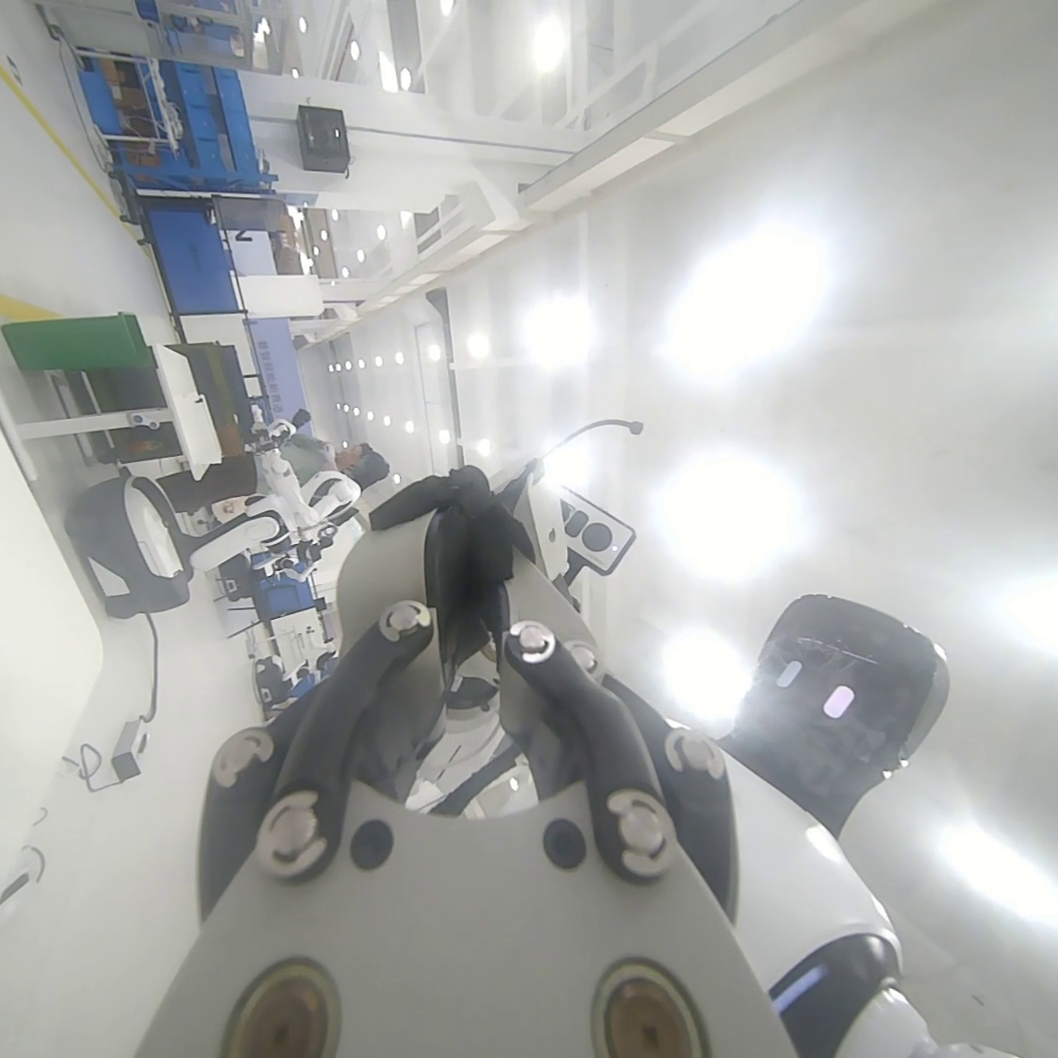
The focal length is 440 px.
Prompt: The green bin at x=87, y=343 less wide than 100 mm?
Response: nope

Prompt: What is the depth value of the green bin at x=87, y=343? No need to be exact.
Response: That's 207 cm.

